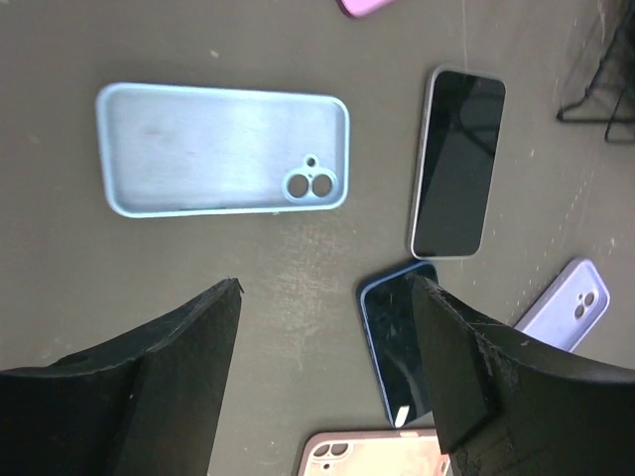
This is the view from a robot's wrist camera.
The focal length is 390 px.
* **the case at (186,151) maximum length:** 15 cm
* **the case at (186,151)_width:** 8 cm
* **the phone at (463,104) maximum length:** 15 cm
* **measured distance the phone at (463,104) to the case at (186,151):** 21 cm
